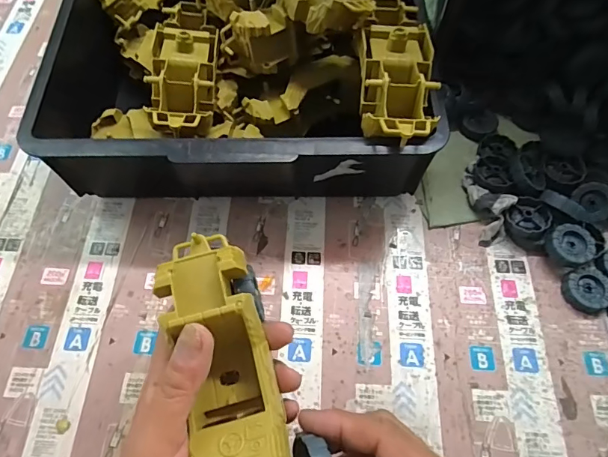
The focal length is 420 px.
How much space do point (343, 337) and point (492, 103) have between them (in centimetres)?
30.2

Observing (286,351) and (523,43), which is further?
(523,43)

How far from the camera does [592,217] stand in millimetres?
404

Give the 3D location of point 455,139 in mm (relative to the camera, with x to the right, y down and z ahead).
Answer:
(165, -97, 460)

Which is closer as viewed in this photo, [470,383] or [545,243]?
[470,383]

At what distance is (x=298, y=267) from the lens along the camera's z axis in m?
0.40

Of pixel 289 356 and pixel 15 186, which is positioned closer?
pixel 289 356

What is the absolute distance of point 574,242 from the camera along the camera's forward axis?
0.38 metres

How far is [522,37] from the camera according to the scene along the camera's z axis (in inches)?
17.00

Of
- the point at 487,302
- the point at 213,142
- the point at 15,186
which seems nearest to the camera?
the point at 213,142

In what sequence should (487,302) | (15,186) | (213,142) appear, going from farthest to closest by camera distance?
(15,186)
(487,302)
(213,142)

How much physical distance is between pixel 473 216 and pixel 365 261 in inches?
4.68

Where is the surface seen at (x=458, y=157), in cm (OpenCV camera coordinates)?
(16.2, -7.4, 44.4)

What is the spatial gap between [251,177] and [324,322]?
14.2 cm

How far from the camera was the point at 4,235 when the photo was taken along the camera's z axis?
1.339 ft

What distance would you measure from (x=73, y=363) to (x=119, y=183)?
0.17 m

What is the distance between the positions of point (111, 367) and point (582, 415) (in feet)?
1.27

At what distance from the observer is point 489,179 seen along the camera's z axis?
1.341ft

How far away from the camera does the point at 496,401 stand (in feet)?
1.12

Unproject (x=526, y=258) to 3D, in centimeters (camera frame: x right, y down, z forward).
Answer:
(21.1, 2.8, 39.8)

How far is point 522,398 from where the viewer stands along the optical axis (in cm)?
34.4

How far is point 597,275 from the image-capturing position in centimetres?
37.7

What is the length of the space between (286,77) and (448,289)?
0.835 feet
